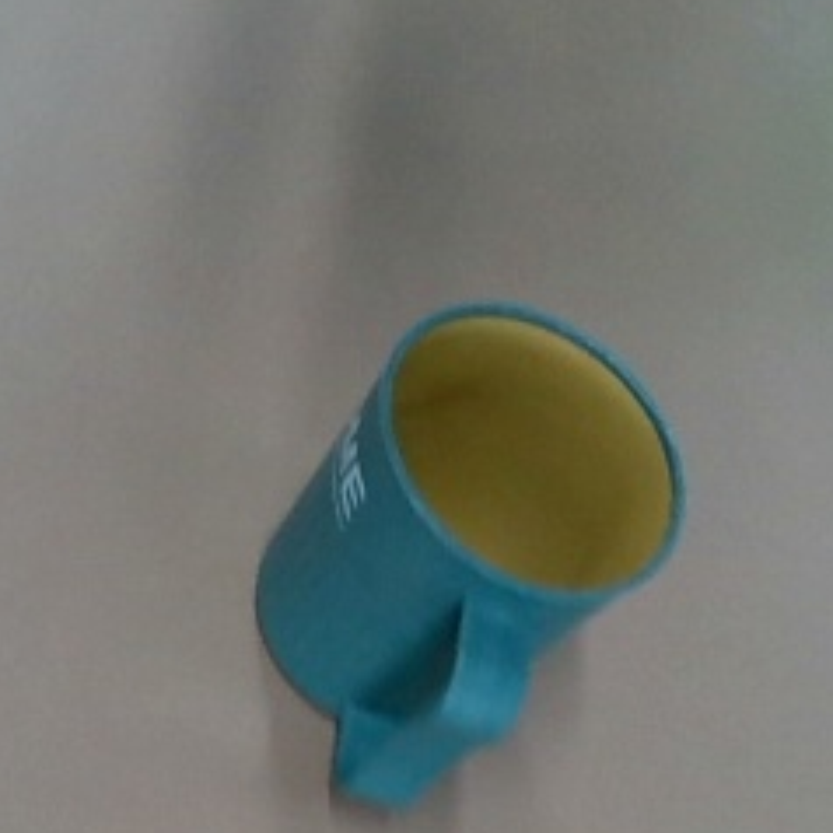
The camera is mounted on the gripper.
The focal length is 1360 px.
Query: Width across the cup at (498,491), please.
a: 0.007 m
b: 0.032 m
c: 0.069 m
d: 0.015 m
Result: c
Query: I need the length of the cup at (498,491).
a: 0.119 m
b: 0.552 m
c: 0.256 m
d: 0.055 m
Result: a
